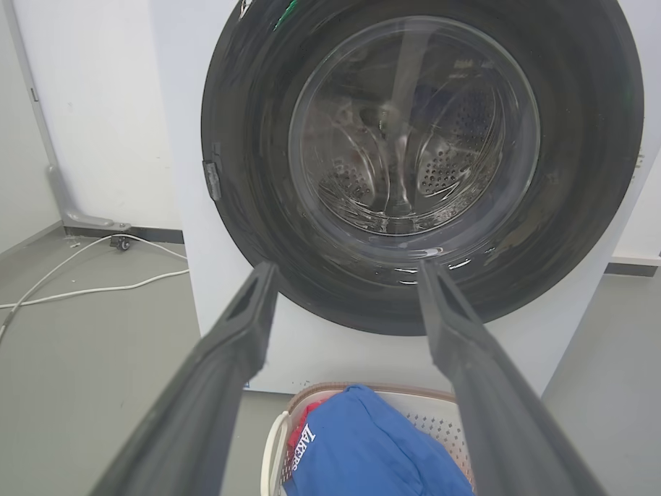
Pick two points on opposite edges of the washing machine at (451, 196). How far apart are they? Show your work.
Real span ≈ 59.5 cm
Opposite edges: (178, 196), (636, 196)
Span in pixels = 636 − 178 = 458 px
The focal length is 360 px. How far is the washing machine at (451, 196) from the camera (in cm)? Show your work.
Depth = focal length × real span ÷ span in pixels = 360 × 59.5 ÷ 458 = 46.8 cm
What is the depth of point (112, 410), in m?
0.646
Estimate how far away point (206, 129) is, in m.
0.405
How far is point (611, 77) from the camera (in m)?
0.345
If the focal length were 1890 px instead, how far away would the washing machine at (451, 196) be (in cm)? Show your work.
Depth = focal length × real span ÷ span in pixels = 1890 × 59.5 ÷ 458 = 245.5 cm
